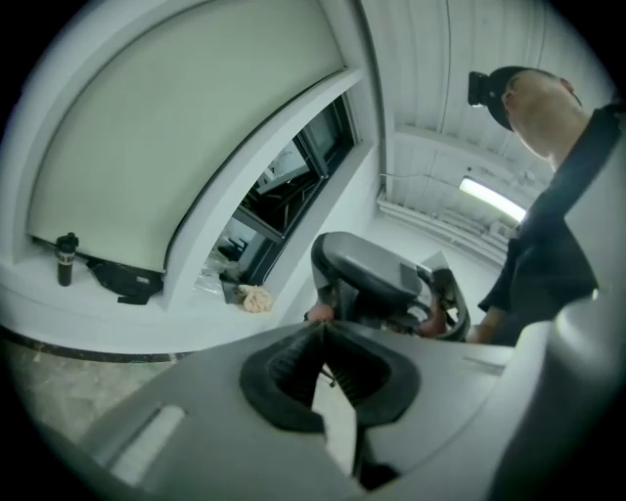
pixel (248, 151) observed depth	0.59 m.
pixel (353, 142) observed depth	1.42 m.
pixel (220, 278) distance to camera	1.01 m.
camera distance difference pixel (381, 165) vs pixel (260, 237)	0.34 m.
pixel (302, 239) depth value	1.27 m.
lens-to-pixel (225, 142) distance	0.55 m.
